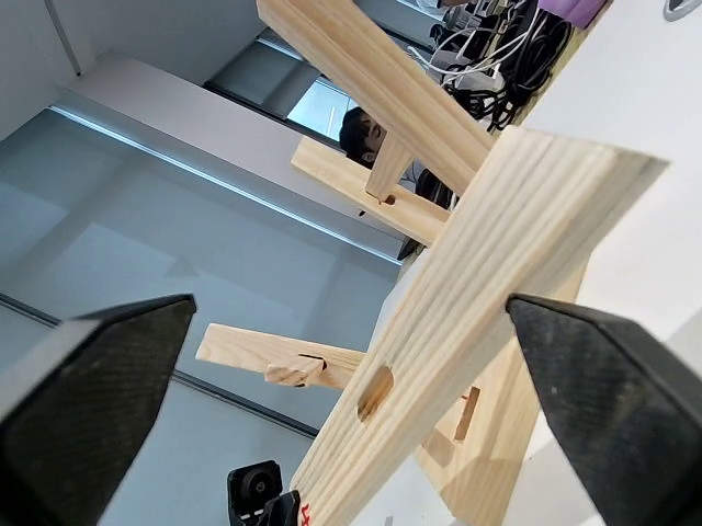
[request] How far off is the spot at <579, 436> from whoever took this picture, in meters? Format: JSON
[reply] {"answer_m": 0.063}
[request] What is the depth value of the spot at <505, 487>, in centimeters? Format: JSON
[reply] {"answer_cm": 17.9}
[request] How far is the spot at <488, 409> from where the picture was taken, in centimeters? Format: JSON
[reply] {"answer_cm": 19.2}
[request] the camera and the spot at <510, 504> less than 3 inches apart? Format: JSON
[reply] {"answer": false}
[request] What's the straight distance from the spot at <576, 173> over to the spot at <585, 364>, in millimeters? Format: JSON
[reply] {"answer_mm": 45}
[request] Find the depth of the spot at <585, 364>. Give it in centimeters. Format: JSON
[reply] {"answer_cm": 6.2}
